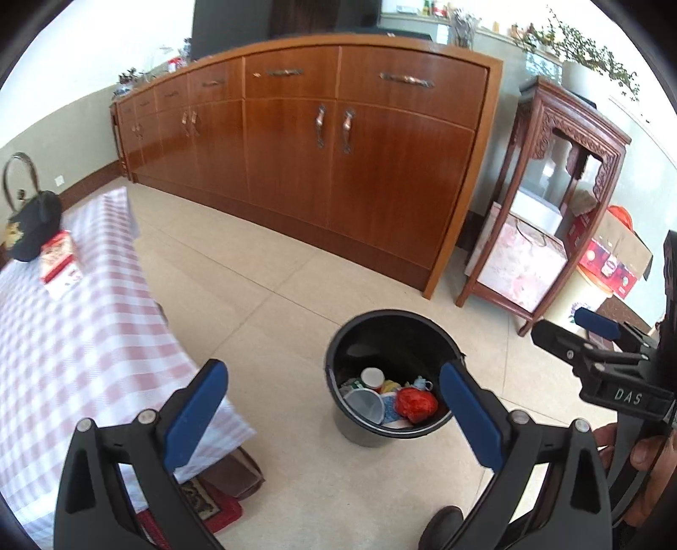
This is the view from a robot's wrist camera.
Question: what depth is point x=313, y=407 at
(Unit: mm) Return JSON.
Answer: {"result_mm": 565}

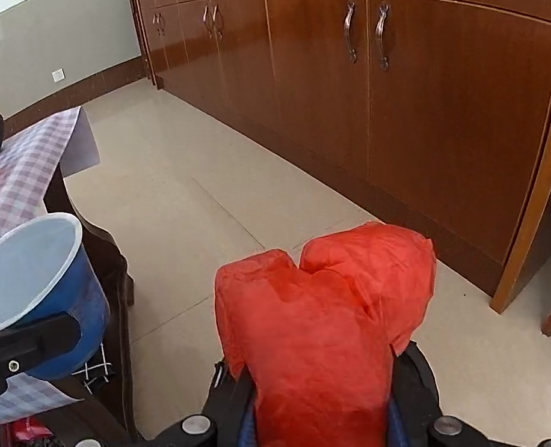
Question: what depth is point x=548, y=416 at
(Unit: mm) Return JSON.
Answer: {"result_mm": 445}

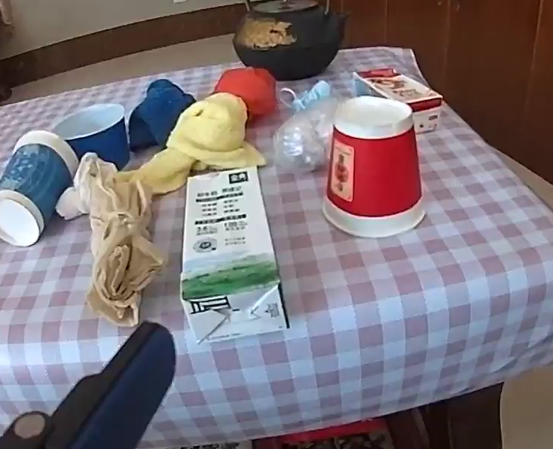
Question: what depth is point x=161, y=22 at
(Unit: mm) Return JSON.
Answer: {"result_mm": 2538}

